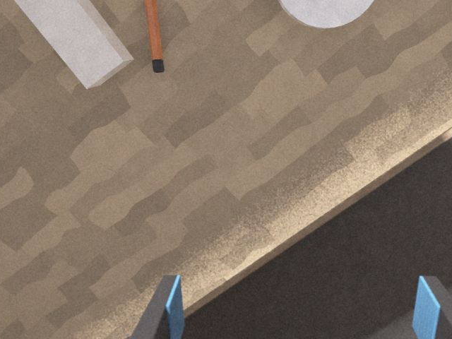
measured depth of the pencil at column 154, row 35: 0.259 m.
depth to the spot at pixel column 31, row 285: 0.324 m.
end effector aim correction toward the pencil at column 154, row 35: Left by 0.087 m, up by 0.088 m.
end-effector offset to the block at column 79, row 37: Left by 0.128 m, up by 0.088 m, forward by 0.135 m.
the spot at pixel column 163, row 82 vert. offset from the gripper axis, wrist cam: Up by 0.057 m.
required lateral move for the spot at pixel column 163, row 82: Left.
approach-axis distance from the fingertips to the spot at pixel column 163, row 82: 0.157 m.
